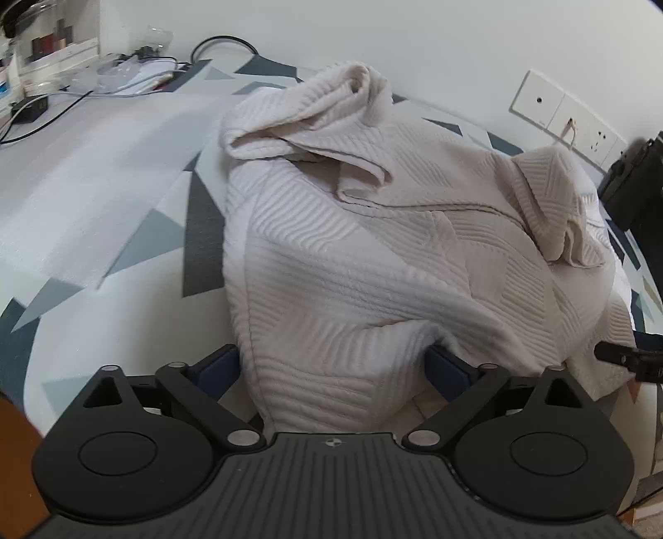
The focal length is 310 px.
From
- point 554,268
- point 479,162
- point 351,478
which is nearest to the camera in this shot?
point 351,478

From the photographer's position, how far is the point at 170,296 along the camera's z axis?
168mm

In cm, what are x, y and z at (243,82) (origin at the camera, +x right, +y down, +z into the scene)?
(-13.3, -28.5, 38.5)

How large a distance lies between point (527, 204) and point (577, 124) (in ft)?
1.266

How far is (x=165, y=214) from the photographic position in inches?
8.00

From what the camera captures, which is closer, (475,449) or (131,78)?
(475,449)

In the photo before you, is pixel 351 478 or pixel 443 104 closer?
pixel 351 478

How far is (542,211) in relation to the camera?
23.3 centimetres

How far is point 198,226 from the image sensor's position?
0.203 metres

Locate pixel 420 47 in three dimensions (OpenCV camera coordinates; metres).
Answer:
(0.146, -0.372, 0.396)

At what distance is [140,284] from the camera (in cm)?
16.6

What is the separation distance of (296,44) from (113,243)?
18.20 inches

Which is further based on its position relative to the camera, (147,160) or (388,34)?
(388,34)

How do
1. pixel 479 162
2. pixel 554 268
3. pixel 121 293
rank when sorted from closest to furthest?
pixel 121 293
pixel 554 268
pixel 479 162

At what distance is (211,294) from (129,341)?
0.059 metres

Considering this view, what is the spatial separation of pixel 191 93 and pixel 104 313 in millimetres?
344

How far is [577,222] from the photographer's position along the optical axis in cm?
21.3

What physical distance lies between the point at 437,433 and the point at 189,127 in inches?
13.66

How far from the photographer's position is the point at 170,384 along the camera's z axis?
0.080 m

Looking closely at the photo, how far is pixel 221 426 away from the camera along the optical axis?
2.52 inches

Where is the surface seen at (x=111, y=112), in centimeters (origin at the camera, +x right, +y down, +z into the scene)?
(-29.6, -21.6, 29.4)

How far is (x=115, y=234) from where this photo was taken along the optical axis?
0.183 meters

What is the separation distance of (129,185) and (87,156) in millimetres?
95
